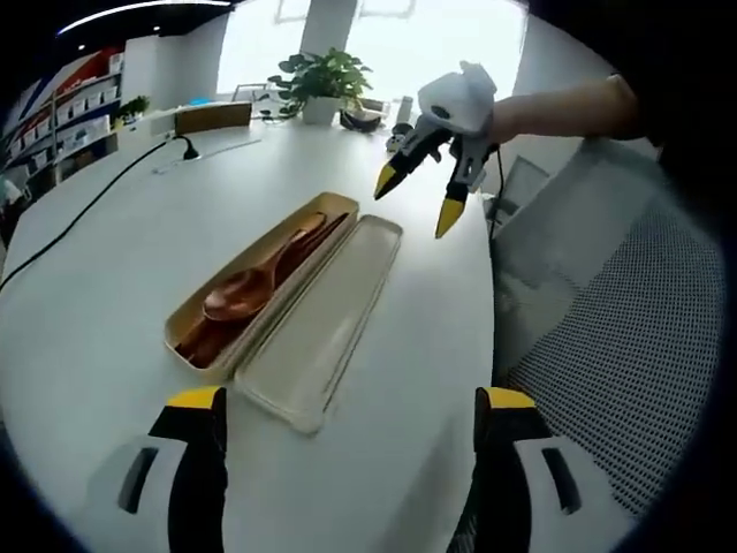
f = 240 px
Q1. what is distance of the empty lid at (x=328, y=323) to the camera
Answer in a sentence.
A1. That's 172 mm.

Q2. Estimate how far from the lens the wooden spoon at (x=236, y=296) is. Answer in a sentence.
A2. I'd say 144 mm.

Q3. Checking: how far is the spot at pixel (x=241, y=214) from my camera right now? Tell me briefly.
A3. Somewhere near 253 mm.

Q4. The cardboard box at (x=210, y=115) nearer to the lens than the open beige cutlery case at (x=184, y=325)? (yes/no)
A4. no

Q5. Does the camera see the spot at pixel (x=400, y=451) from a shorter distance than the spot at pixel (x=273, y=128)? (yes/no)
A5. yes

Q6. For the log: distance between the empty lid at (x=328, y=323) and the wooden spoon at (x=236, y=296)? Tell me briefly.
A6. Close to 67 mm.

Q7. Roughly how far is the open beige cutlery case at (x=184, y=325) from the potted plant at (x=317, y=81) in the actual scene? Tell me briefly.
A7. Around 984 mm.

